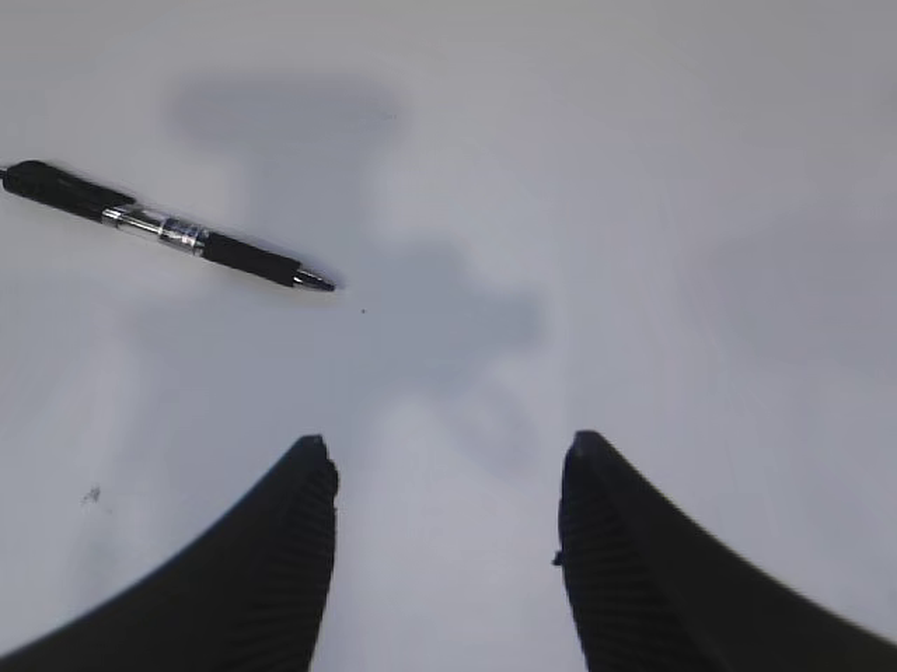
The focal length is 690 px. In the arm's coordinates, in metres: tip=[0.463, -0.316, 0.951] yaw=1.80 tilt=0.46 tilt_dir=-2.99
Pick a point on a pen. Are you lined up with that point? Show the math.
Pen: at (35, 181)
Where the gripper would land: (421, 383)
Offset right in the picture ≈ -0.156 m
Offset up in the picture ≈ 0.084 m
Picture right, in the arm's axes = (cos(yaw), sin(yaw)) = (cos(1.80), sin(1.80)) = (-0.227, 0.974)
Picture up, in the arm's axes = (-sin(yaw), cos(yaw)) = (-0.974, -0.227)
Move = offset right × picture right + offset up × picture up = -0.156 × (-0.227, 0.974) + 0.084 × (-0.974, -0.227) = (-0.046, -0.171) m
Target = tip + move = (0.463, -0.316) + (-0.046, -0.171) = (0.417, -0.487) m
Length of the move = √((-0.046)² + (-0.171)²) = 0.177 m
Lined up (within 0.02 m)? 0.177 ≥ 0.02, so no
